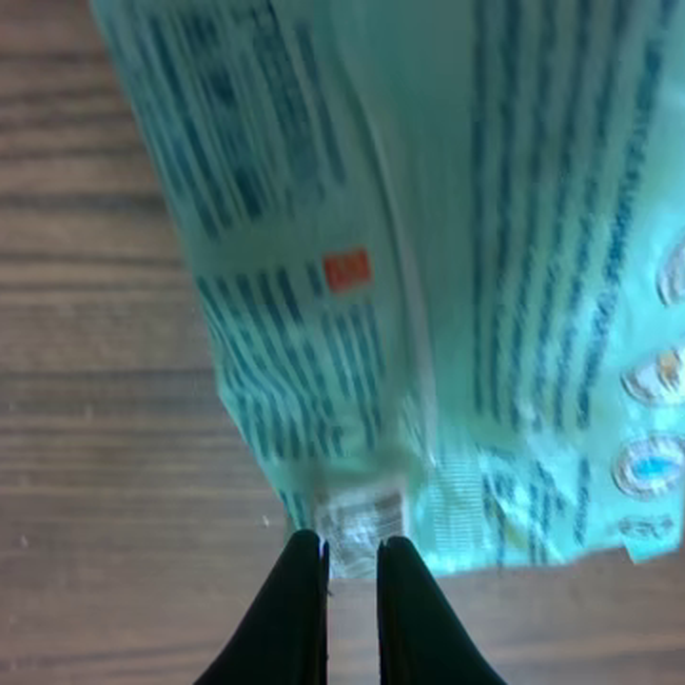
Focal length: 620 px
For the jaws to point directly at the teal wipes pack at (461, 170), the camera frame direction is up.
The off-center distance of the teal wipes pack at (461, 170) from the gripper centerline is 1.0 cm to the right.
